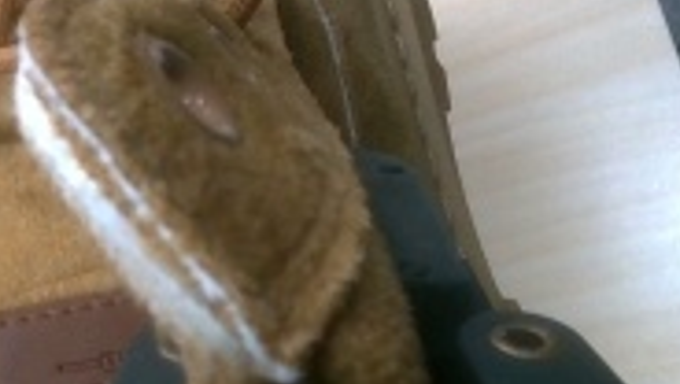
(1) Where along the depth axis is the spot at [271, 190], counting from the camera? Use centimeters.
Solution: ~7.0 centimeters.
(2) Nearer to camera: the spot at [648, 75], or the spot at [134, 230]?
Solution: The spot at [134, 230].
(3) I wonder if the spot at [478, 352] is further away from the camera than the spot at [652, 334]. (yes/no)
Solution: No.
